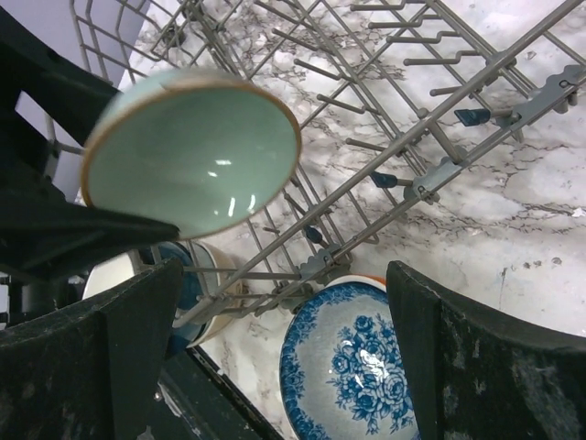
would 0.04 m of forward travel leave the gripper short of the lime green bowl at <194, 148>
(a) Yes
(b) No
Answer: (a) Yes
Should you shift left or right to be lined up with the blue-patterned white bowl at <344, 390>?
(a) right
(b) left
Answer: (a) right
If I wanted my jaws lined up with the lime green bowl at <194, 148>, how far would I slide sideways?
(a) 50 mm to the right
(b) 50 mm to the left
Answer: (b) 50 mm to the left
